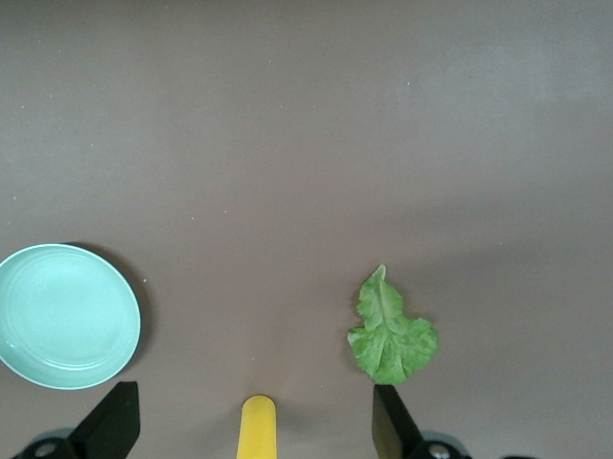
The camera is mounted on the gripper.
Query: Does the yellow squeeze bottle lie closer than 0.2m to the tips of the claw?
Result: No
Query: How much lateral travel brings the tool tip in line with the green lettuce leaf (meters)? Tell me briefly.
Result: It's 0.160m to the right.
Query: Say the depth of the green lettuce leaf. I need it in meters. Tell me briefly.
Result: The depth is 0.546m.
